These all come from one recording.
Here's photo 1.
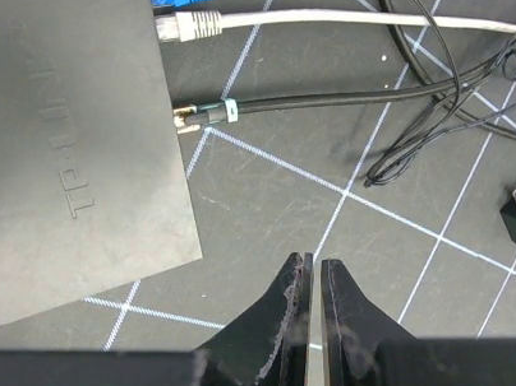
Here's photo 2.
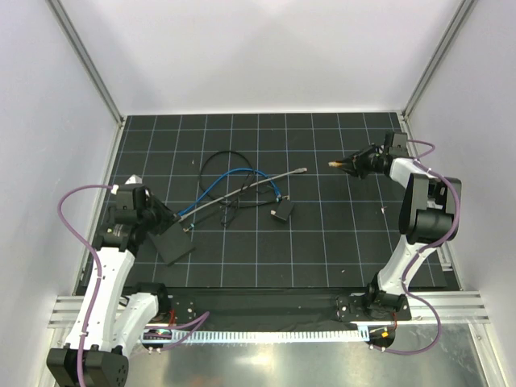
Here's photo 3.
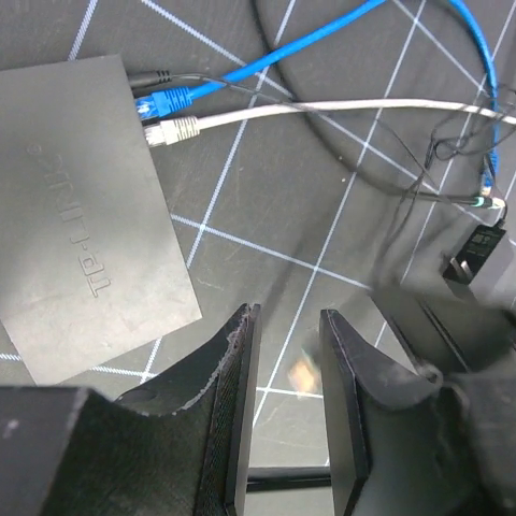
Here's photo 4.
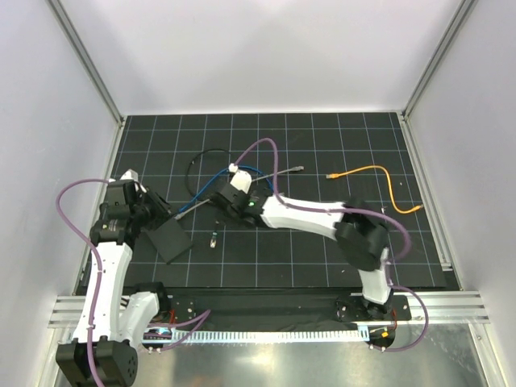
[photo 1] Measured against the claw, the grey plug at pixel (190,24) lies left.
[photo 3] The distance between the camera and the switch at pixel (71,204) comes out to 216 millimetres.
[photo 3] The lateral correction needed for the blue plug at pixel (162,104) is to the left.
